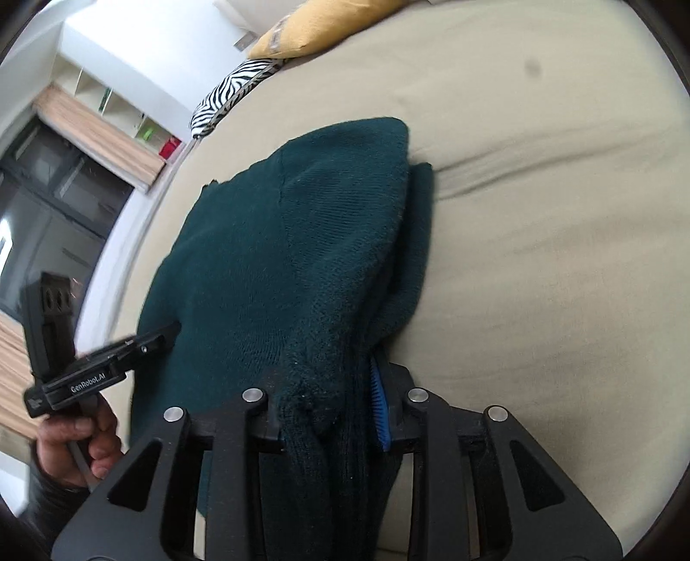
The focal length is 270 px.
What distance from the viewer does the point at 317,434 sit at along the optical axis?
2.83 inches

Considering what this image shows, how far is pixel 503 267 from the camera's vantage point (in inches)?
3.51

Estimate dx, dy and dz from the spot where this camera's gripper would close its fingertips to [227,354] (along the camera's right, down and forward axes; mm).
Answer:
(-59, 5, 3)

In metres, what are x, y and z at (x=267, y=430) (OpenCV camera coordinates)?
(-0.019, 0.042, 0.063)

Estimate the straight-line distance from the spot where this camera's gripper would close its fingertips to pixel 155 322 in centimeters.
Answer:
16.8

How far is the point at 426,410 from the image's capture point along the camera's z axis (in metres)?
0.064

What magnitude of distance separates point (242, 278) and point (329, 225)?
5.9 cm

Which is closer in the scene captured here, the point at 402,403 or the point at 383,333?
the point at 402,403

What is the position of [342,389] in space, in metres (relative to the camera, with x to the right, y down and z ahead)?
(0.002, 0.035, 0.079)

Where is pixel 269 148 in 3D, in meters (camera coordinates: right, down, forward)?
(-0.074, -0.147, 0.268)

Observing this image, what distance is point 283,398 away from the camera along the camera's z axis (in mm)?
72

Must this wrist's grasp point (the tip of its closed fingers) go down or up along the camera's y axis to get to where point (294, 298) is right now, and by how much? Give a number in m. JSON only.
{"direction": "up", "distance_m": 0.027}

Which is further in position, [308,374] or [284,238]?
[284,238]

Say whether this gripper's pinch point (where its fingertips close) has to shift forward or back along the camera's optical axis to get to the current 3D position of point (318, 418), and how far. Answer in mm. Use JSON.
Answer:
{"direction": "back", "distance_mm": 56}

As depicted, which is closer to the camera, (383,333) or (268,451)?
(268,451)

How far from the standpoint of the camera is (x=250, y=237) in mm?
152

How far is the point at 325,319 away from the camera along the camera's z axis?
9.1 cm

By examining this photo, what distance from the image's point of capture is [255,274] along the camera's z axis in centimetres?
14.1

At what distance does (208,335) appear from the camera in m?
0.143

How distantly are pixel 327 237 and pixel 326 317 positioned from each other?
4.5 centimetres

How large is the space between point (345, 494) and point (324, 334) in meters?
0.059

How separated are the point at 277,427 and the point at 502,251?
10.2cm

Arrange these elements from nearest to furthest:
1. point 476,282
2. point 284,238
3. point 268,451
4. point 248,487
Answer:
point 248,487 → point 268,451 → point 476,282 → point 284,238

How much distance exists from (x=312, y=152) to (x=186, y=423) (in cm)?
16.0

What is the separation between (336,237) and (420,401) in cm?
7.8

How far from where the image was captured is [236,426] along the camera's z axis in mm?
58

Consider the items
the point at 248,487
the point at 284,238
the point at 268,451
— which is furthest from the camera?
the point at 284,238
